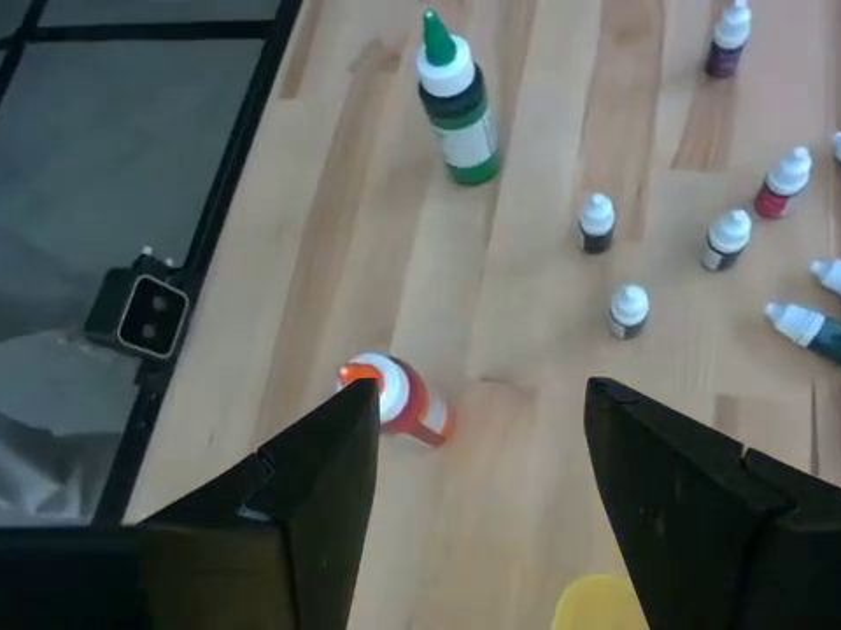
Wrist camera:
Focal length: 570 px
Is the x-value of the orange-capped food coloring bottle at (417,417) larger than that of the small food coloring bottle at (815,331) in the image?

no

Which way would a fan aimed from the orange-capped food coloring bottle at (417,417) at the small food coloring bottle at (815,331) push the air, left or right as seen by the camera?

right

